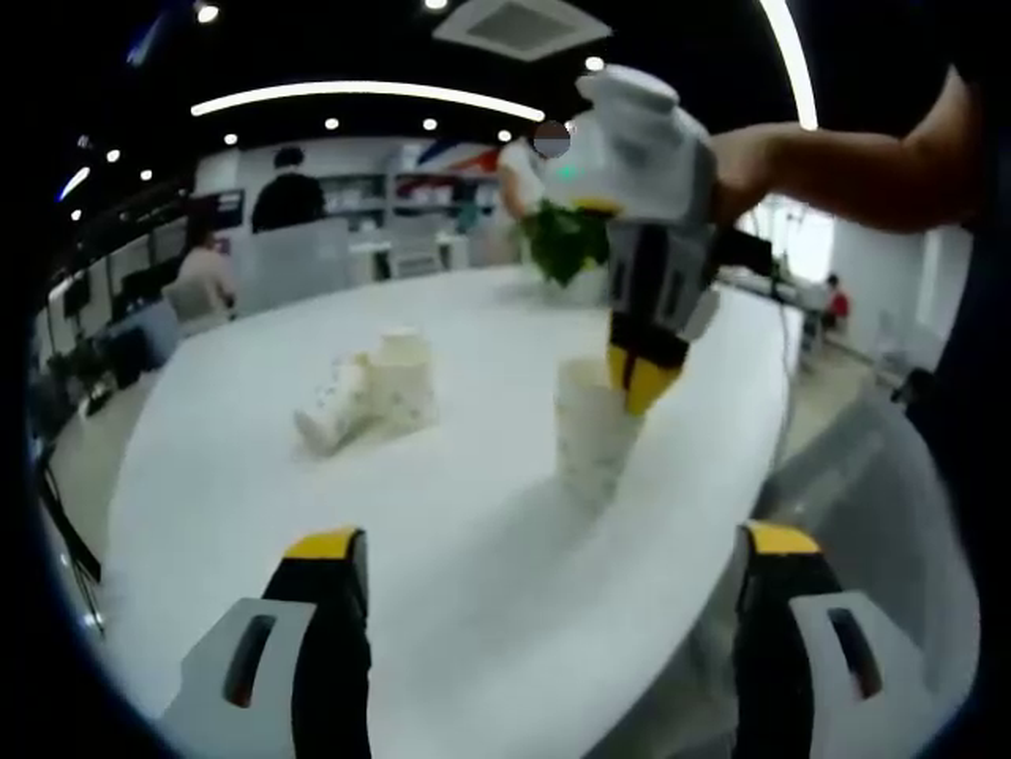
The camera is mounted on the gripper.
Prompt: What's the paper cup @ (594, 427)'s width in metres?
Response: 0.062 m

Prompt: Along the viewing direction, how far away is the green plant in metres?
Response: 0.718 m

Prompt: From the image, estimate how long the paper cup @ (594, 427) really is. In metres, please.
Response: 0.121 m

Prompt: Give the depth of the paper cup @ (594, 427) relative to the camera. In metres, please.
Response: 0.229 m

